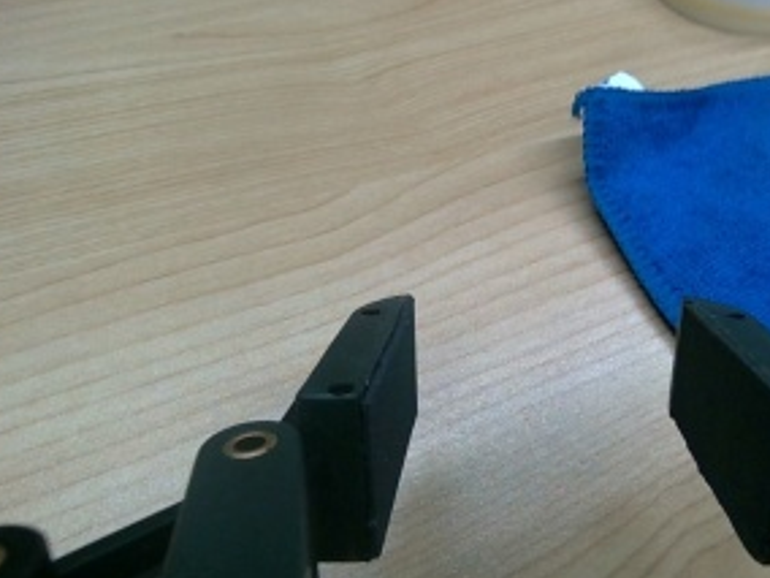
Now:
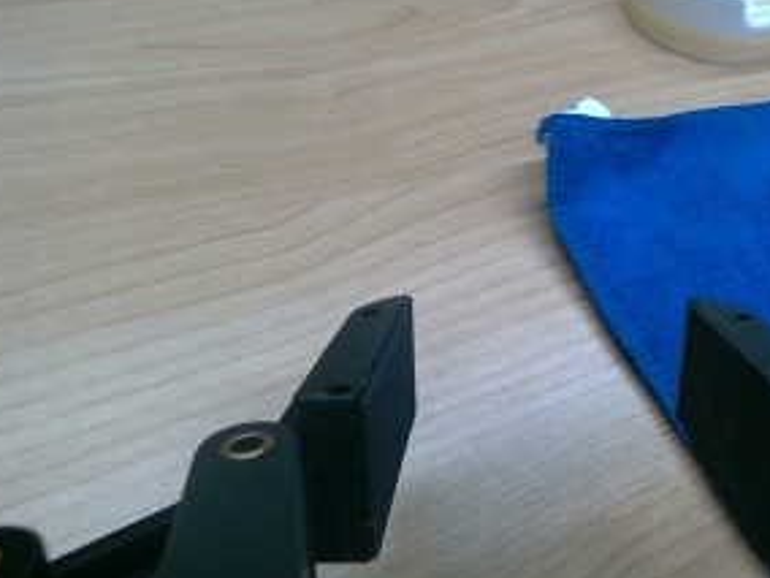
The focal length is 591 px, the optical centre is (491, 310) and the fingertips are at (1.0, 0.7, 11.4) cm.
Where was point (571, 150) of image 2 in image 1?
[608, 123]
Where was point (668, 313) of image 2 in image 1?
[711, 283]
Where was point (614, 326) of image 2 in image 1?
[656, 298]
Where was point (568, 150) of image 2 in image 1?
[604, 123]
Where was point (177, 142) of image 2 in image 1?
[215, 129]
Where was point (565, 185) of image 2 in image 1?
[602, 159]
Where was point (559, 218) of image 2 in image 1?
[598, 192]
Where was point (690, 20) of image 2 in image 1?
out of view
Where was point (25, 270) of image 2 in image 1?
[77, 256]
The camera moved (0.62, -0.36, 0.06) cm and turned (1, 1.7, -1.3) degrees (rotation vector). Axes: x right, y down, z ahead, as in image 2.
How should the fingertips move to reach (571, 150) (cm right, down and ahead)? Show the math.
Same point in image 1: (608, 123)
Lens distortion: small
Corrected for the turn = (608, 123) rotated by (-1, -1.7, 1.3) degrees = (593, 138)
Parallax in x = 593 − 571 = 22 px
Pixels from centre = 593 − 491 = 102 px
Depth = (focal length × move right − pixels from centre × move ahead) ÷ parallax = (591 × 0.62 − 102 × 0.06) ÷ 22 = (366.42 − 6.12) ÷ 22 = 360.3 ÷ 22 = 16.4 cm
Right of the camera = (x − centre x) × depth ÷ focal length = (571 − 491) × 16.4 ÷ 591 = 2.2 cm
Down from the camera = (y − centre y) × depth ÷ focal length = (150 − 310) × 16.4 ÷ 591 = -4.4 cm
Offset = (right, down, depth) − fingertips = (2.2, -4.4, 16.4) − (1.0, 0.7, 11.4) = (1.2, -5.1, 5.0) cm
Would closing now pinch that exact spot? no
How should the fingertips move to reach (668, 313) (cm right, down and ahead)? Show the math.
Same point in image 1: (711, 283)
Lens distortion: small
Corrected for the turn = (711, 283) rotated by (-1, -1.7, 1.3) degrees = (692, 298)
Parallax in x = 692 − 668 = 24 px
Pixels from centre = 692 − 491 = 201 px
Depth = (focal length × move right − pixels from centre × move ahead) ÷ parallax = (591 × 0.62 − 201 × 0.06) ÷ 24 = (366.42 − 12.06) ÷ 24 = 354.36 ÷ 24 = 14.8 cm
Right of the camera = (x − centre x) × depth ÷ focal length = (668 − 491) × 14.8 ÷ 591 = 4.4 cm
Down from the camera = (y − centre y) × depth ÷ focal length = (313 − 310) × 14.8 ÷ 591 = 0.1 cm
Offset = (right, down, depth) − fingertips = (4.4, 0.1, 14.8) − (1.0, 0.7, 11.4) = (3.4, -0.6, 3.4) cm
Would closing now pinch that exact spot? no
